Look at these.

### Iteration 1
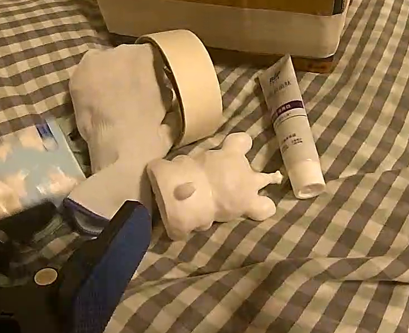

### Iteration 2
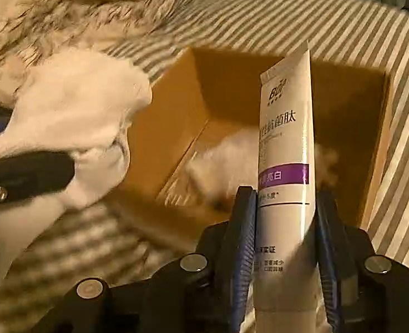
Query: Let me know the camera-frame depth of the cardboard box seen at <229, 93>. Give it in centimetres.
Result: 39.0
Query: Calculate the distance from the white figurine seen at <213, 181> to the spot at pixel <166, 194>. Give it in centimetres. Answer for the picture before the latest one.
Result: 2.9
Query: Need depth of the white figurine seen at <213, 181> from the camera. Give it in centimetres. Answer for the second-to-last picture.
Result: 19.3
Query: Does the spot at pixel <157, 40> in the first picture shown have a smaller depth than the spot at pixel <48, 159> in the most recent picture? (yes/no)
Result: No.
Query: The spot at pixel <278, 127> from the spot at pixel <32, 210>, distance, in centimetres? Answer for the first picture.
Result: 16.6
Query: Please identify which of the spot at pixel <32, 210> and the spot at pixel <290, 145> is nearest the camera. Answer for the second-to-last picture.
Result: spot at pixel <32, 210>
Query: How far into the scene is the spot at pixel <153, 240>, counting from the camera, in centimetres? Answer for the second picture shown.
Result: 33.4
